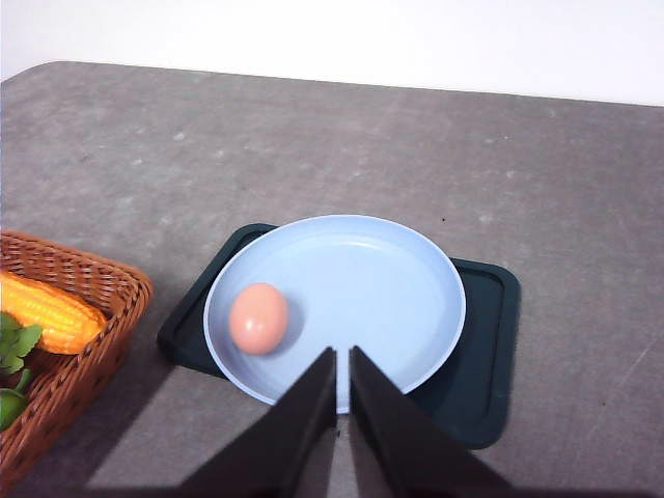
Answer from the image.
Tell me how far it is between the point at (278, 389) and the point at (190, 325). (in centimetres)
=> They're about 10.4 centimetres apart.
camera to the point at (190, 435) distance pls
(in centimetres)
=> That's 31.9 centimetres.
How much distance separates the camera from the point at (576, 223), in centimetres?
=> Looks like 45.0 centimetres.
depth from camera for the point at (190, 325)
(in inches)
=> Somewhere near 15.1 inches.
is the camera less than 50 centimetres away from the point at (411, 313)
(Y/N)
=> Y
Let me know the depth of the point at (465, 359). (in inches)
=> 13.5 inches or so.
